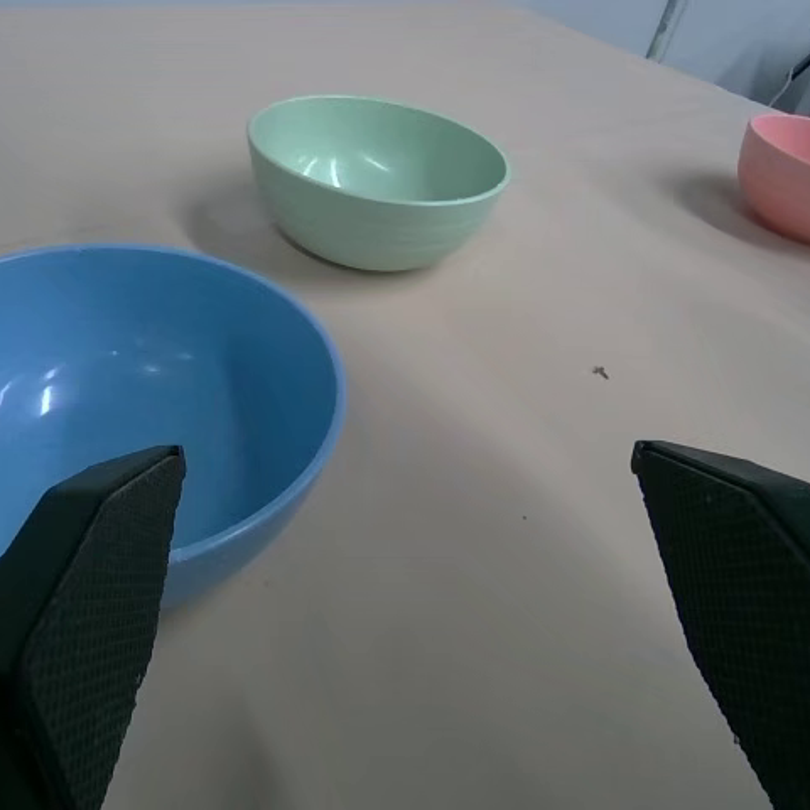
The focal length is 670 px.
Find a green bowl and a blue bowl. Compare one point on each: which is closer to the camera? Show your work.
Green bowl: pixel (392, 181), depth ≈ 38.7 cm
Blue bowl: pixel (32, 367), depth ≈ 22.5 cm
Comparison: 22.5 < 38.7
Closer: blue bowl
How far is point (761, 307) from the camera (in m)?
0.364
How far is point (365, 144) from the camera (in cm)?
38.5
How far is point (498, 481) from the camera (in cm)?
23.8
